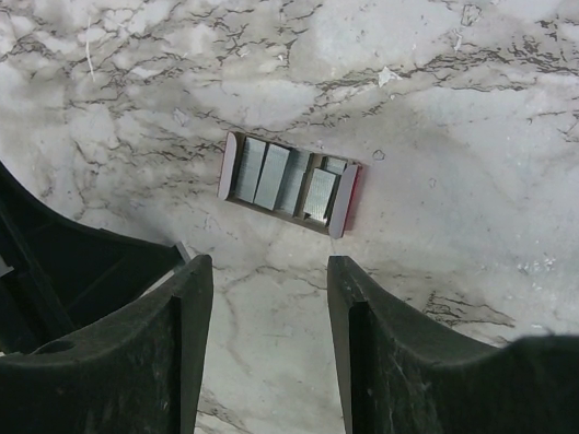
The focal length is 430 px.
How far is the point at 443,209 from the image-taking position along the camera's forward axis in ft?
0.666

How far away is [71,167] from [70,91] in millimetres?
52

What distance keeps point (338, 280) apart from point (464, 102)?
4.65 inches

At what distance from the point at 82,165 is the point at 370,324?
10.59 inches

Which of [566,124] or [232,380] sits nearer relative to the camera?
[566,124]

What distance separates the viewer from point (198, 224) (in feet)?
0.867

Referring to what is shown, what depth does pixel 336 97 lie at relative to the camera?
0.214 m

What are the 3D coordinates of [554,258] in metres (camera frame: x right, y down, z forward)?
(0.116, 0.018, 0.188)

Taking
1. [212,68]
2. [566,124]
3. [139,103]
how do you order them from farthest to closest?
[139,103]
[212,68]
[566,124]

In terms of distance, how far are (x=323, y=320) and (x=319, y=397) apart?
4.9 cm

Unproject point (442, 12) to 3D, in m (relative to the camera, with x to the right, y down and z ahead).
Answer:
(0.067, -0.090, 0.187)

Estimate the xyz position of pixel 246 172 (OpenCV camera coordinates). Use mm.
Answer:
(-23, -24, 235)

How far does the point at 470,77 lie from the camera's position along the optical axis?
0.615ft

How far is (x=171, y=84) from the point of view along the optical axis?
0.253 m

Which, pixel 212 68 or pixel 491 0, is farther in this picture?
pixel 212 68

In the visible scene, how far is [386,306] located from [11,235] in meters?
0.164

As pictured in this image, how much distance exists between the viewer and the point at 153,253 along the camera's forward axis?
254 millimetres

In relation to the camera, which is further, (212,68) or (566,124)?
(212,68)

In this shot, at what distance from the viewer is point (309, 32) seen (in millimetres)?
213

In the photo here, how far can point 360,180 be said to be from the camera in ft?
0.713

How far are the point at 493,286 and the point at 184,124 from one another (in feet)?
0.617

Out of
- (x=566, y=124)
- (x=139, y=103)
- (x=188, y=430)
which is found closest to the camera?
(x=188, y=430)

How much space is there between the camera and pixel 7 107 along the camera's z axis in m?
0.317
